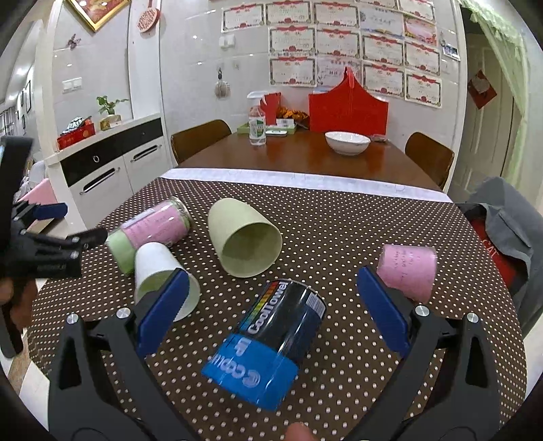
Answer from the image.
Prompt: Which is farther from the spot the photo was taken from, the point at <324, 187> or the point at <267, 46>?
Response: the point at <267, 46>

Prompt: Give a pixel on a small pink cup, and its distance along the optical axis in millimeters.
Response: <407, 267>, 187 mm

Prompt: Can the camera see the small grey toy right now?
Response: no

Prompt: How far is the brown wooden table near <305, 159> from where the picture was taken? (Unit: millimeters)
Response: 628 mm

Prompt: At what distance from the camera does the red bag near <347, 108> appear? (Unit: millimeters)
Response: 907 mm

